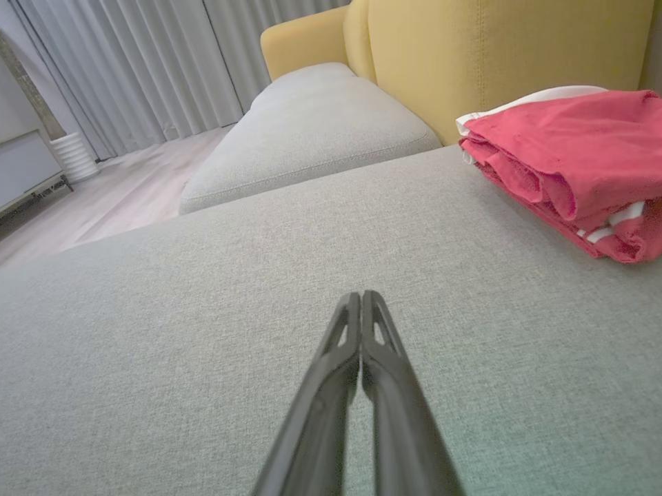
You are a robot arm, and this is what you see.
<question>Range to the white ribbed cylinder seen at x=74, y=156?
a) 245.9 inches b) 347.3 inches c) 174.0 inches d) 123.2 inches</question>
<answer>d</answer>
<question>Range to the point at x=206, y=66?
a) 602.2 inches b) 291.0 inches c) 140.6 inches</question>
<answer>c</answer>
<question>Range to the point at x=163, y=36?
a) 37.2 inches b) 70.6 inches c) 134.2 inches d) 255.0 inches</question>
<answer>c</answer>
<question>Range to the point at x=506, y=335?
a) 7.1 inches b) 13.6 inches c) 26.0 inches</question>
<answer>a</answer>
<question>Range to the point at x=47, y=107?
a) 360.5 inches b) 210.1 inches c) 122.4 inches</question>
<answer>c</answer>
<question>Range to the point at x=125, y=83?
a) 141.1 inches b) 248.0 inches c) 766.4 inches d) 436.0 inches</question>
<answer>a</answer>
